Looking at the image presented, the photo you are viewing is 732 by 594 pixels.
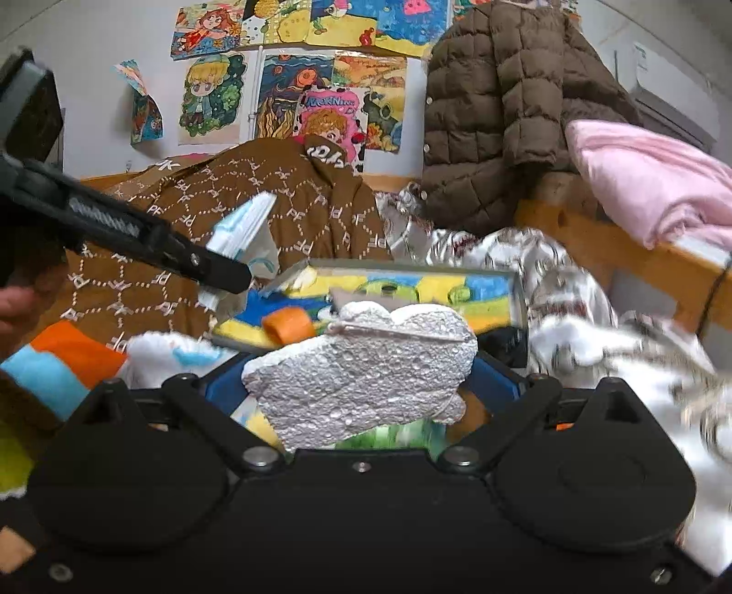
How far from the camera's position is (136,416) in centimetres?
6.4

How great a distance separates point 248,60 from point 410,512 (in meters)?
1.383

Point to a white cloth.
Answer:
(160, 352)

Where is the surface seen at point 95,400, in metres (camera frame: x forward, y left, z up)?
(0.067, 0.077, -0.028)

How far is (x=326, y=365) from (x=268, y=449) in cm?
5.4

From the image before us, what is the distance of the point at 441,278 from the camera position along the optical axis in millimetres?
516

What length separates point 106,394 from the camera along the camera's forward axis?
7.1 cm

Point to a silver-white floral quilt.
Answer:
(572, 311)

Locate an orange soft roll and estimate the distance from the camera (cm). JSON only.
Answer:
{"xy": [288, 322], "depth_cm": 36.2}

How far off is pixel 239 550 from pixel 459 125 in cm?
84.7

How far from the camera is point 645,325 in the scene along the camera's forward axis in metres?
0.275

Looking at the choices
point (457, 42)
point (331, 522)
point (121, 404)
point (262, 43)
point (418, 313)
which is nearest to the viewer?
point (331, 522)

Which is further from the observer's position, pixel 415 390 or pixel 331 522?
pixel 415 390

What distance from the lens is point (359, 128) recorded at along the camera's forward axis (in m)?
1.101

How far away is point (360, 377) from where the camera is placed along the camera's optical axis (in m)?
0.118

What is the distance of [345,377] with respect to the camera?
11.6cm

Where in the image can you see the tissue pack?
(243,229)

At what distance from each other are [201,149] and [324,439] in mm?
1265

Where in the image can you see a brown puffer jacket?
(499,101)

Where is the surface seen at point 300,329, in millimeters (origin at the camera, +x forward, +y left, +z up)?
(358, 76, -33)

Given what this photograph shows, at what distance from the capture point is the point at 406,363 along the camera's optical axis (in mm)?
120

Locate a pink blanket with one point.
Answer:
(650, 183)

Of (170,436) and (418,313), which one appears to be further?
(418,313)
